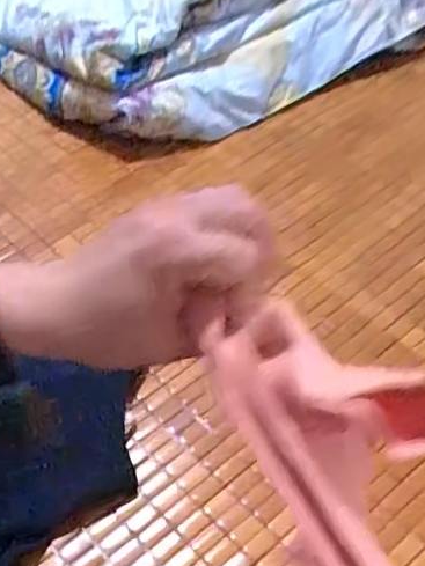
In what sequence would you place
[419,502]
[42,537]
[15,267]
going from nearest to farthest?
1. [15,267]
2. [42,537]
3. [419,502]

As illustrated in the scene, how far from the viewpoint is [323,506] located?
0.247 metres

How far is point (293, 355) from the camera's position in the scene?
10.45 inches

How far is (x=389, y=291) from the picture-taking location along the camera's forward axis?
33.53 inches

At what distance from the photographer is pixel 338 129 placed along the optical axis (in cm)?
106.4

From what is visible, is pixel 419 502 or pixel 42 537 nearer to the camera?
pixel 42 537

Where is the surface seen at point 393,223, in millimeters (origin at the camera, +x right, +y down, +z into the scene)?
(234, -71, 927)

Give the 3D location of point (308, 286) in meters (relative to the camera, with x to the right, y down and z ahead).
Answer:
(0.116, 0.008, 0.840)

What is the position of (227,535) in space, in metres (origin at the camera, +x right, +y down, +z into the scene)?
(0.016, 0.249, 0.621)

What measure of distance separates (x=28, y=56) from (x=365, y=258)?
599 millimetres

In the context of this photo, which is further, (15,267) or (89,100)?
(89,100)

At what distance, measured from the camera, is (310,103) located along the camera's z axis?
1.094 meters

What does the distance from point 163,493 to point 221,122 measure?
58.3 cm

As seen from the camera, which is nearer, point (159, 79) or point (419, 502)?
point (419, 502)

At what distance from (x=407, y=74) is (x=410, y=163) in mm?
210

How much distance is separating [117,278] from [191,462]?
436 millimetres

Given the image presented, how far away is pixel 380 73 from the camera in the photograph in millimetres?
1144

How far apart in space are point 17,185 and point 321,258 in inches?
17.05

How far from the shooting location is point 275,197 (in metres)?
0.955

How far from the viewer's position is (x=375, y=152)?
103.4 cm

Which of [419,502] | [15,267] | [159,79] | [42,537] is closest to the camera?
[15,267]

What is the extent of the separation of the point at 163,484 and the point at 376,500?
0.710 feet

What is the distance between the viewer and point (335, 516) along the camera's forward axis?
24.6 cm
